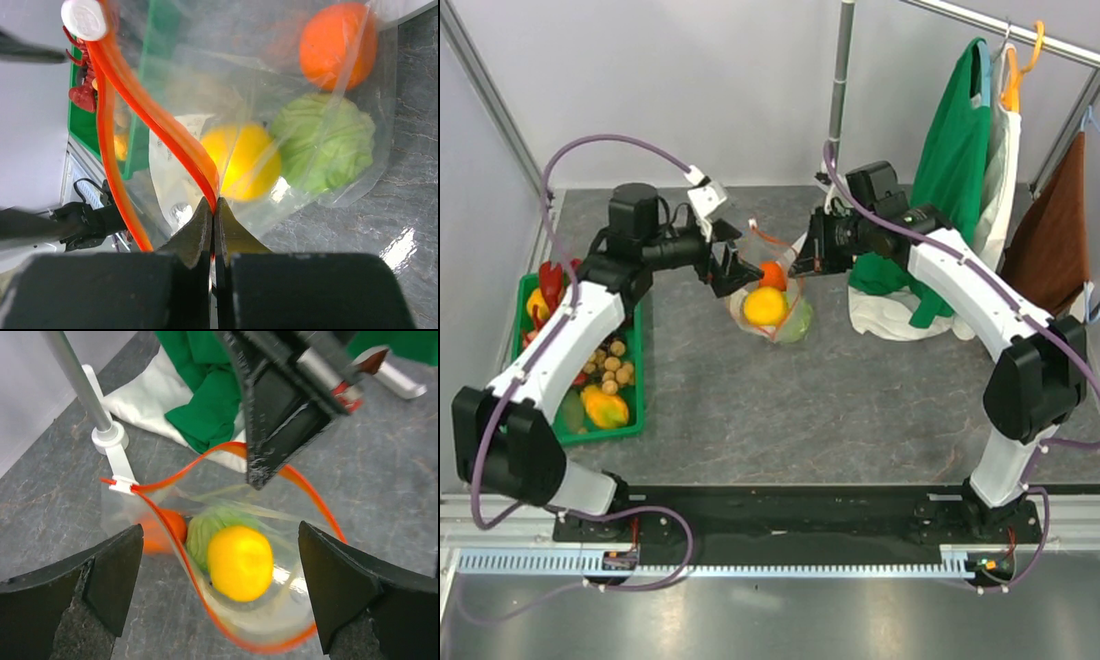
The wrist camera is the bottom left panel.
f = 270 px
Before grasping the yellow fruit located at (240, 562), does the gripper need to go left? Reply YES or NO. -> NO
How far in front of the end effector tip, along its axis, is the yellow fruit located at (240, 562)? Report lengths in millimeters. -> 28 mm
